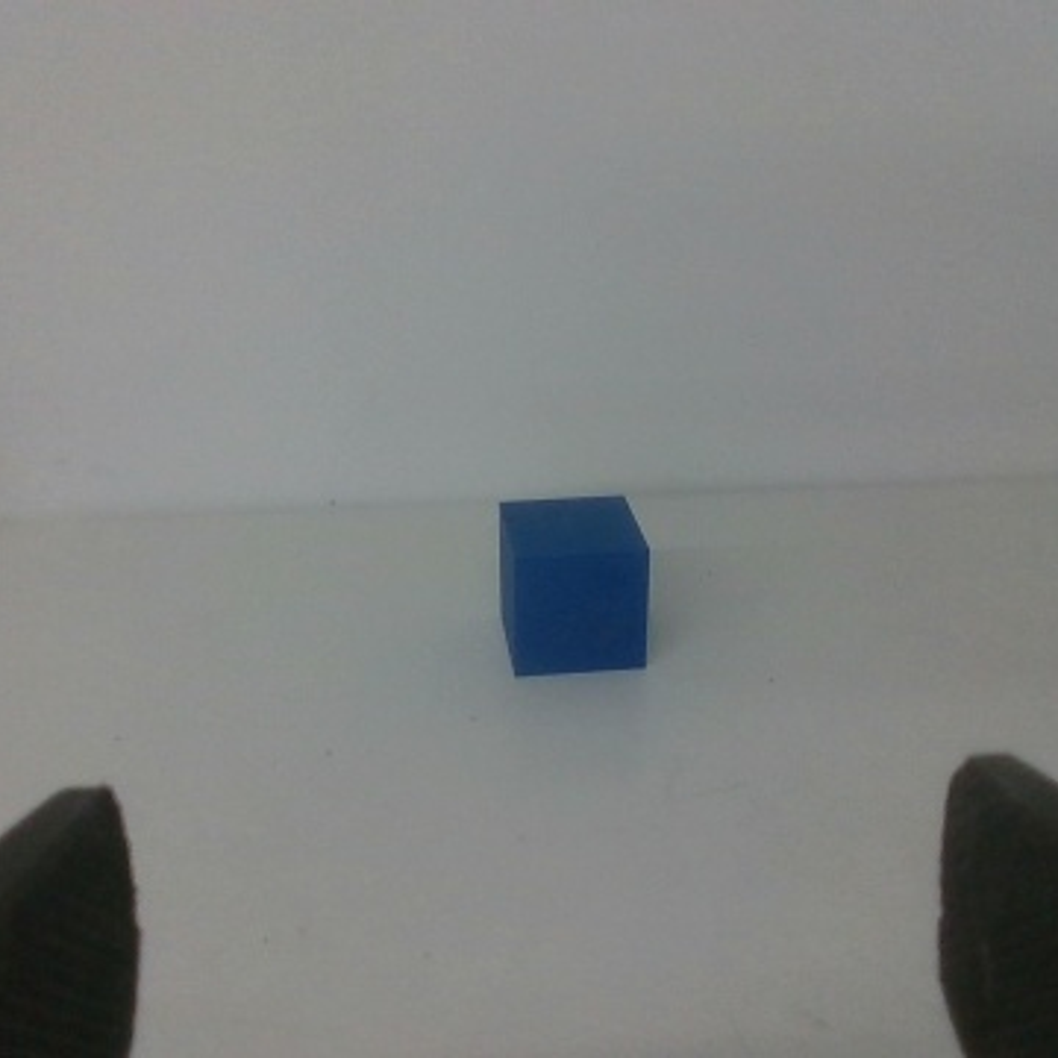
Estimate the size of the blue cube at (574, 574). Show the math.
Actual size ~ 6.8 cm
Endpoints: (574, 501), (574, 671)
Size in the image = 671 - 501 = 170 px
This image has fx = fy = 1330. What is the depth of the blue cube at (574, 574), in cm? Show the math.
Depth = focal length * actual size / size in the image = 1330 * 6.8 / 170 = 53.2 cm
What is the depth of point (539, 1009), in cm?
35.3
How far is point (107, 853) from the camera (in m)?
0.110
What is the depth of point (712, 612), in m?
0.551
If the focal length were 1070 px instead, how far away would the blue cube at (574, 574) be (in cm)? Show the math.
Depth = focal length * actual size / size in the image = 1070 * 6.8 / 170 = 42.8 cm
